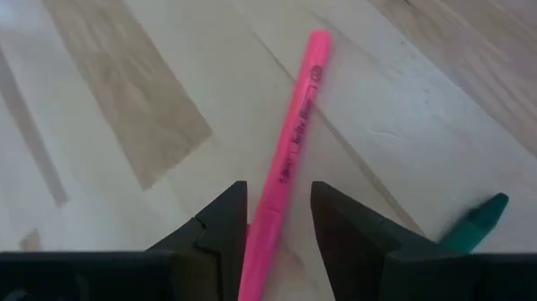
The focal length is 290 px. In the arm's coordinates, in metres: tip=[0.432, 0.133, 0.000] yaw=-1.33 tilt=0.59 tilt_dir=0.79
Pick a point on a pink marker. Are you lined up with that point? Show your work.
Pink marker: pixel (293, 140)
Where the gripper would land: (285, 192)
Error right in the picture ≈ 0.003 m
Error up in the picture ≈ 0.021 m
Picture right, in the arm's axes = (cos(yaw), sin(yaw)) = (cos(-1.33), sin(-1.33)) = (0.238, -0.971)
Picture up, in the arm's axes = (-sin(yaw), cos(yaw)) = (0.971, 0.238)
Move = error right * picture right + error up * picture up = 0.003 * (0.238, -0.971) + 0.021 * (0.971, 0.238) = (0.021, 0.002) m
New position = tip + move = (0.432, 0.133) + (0.021, 0.002) = (0.453, 0.135) m
Distance to move = sqrt(0.021^2 + 0.002^2) = 0.021 m
Lined up (within 0.02 m)? 0.021 >= 0.02, so no
